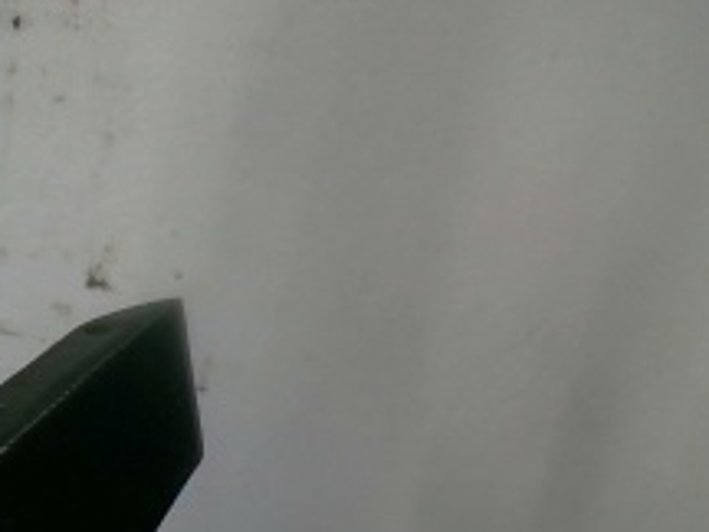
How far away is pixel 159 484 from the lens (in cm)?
9.1

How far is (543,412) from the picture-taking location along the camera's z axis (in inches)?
7.13

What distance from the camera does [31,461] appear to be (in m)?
0.070

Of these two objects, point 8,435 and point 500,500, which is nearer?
point 8,435

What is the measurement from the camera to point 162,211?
0.207 meters

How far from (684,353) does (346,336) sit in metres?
0.089

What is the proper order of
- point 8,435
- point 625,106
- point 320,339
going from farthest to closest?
1. point 320,339
2. point 625,106
3. point 8,435

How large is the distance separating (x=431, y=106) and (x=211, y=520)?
13.0cm

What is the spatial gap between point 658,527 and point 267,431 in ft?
0.355

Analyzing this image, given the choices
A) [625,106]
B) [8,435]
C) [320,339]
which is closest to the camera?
[8,435]

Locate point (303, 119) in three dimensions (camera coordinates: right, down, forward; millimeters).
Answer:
(-13, -39, 197)

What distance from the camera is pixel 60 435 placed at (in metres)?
0.074

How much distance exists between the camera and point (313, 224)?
19.6 cm

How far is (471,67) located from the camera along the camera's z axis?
0.185 meters

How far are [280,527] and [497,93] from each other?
0.132 metres

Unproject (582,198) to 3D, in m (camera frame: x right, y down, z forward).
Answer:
(0.059, -0.017, 0.178)

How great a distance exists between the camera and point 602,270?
177 millimetres

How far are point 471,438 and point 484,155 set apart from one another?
0.245 feet

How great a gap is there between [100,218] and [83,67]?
0.042m

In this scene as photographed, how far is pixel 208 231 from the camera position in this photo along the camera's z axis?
0.669 feet

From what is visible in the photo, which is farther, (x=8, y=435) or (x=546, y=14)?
(x=546, y=14)

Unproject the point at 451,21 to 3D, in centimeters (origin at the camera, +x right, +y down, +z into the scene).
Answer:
(2.6, -6.3, 18.6)
